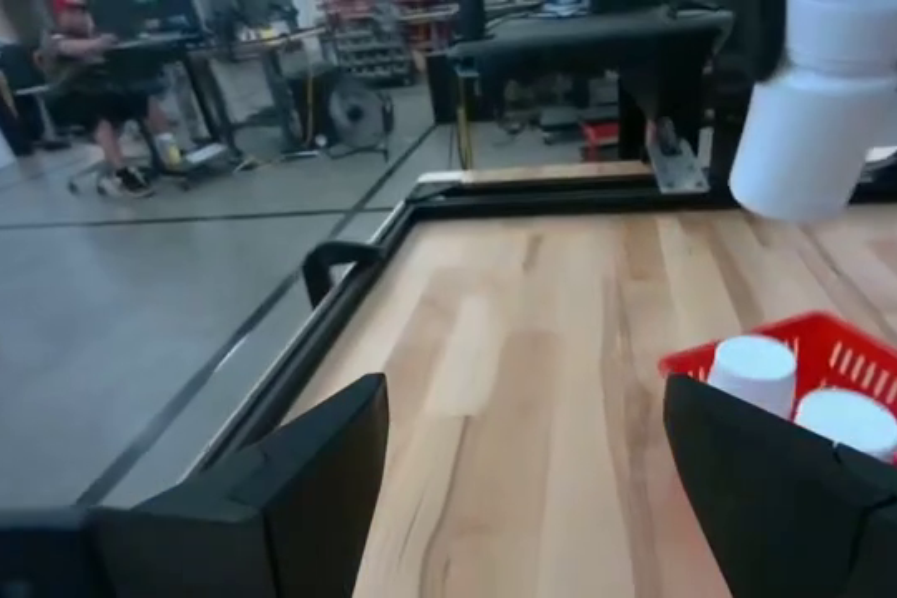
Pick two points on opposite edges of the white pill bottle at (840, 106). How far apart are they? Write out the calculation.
Actual size ≈ 3.5 cm
Edges: (768, 79), (883, 122)
Apparent size = √((883 − 768)² + (122 − 79)²) = 123 px
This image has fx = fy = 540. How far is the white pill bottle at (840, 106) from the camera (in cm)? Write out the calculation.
Distance = focal length × actual size ÷ apparent size = 540 × 3.5 ÷ 123 = 15.4 cm
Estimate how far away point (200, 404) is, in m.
1.725
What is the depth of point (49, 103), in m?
3.450
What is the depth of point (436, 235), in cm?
60.5
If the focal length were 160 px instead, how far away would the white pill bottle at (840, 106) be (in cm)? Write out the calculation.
Distance = focal length × actual size ÷ apparent size = 160 × 3.5 ÷ 123 = 4.6 cm
